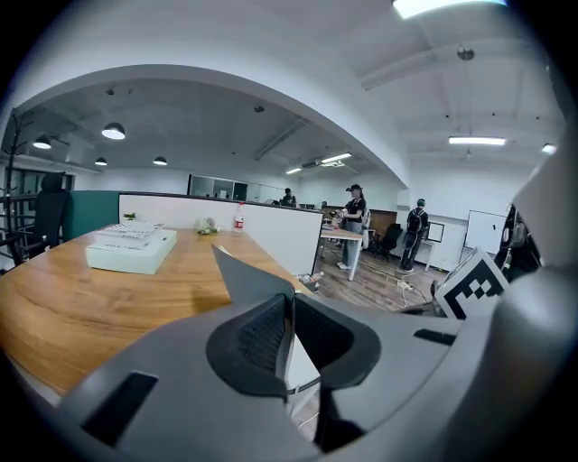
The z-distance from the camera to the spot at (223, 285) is thirty-three centimetres.
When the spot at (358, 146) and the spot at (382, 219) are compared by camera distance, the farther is the spot at (382, 219).
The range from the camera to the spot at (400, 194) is three hundred thirty-three centimetres.
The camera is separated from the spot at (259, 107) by two hundred eight centimetres.
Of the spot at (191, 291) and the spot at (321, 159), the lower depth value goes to the spot at (191, 291).
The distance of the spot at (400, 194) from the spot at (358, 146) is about two hundred seventy-three centimetres.
